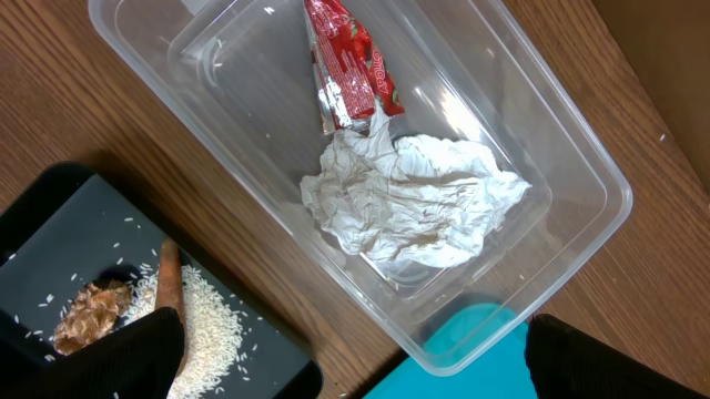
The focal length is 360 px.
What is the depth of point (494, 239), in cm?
33.8
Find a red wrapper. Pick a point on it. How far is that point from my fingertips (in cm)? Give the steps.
Where the fingertips would meet: pixel (353, 328), depth ≈ 9.5 cm
Red wrapper: pixel (353, 79), depth ≈ 27.1 cm
Forward = object depth − fingertip depth = 27.1 − 9.5 = 17.6 cm
Right of the fingertips ≈ -0.2 cm
Down from the fingertips ≈ -12.5 cm
Total distance = √(forward² + right² + down²) = √(17.6² + (-0.2)² + (-12.5)²) = 21.6 cm
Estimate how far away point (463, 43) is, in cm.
31.3
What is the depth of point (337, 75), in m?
0.271
